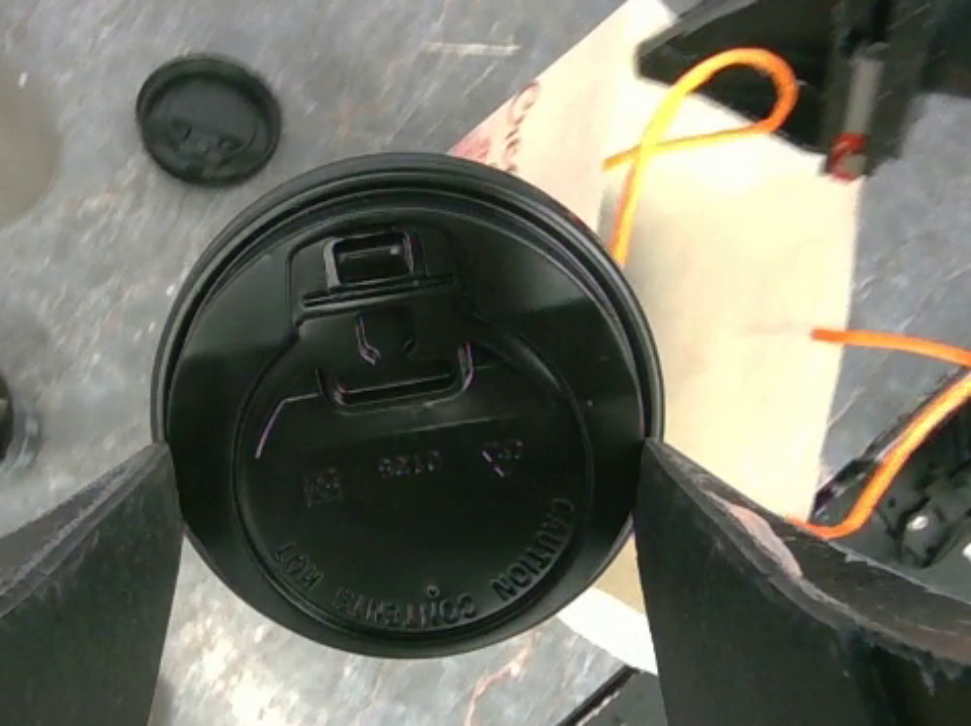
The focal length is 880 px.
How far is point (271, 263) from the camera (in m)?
0.136
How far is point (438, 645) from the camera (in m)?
0.153
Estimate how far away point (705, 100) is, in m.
0.333
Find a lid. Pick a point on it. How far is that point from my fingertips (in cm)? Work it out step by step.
Where the fingertips would meet: pixel (407, 458), depth ~ 14.9 cm
Lid: pixel (408, 395), depth ~ 14.2 cm
Ahead = object depth - fingertip depth = 14.2 - 14.9 = -0.7 cm
Right of the fingertips ~ 0.0 cm
Down from the fingertips ~ -1.1 cm
Straight-line distance = sqrt(ahead**2 + right**2 + down**2) = sqrt((-0.7)**2 + 0.0**2 + (-1.1)**2) = 1.3 cm
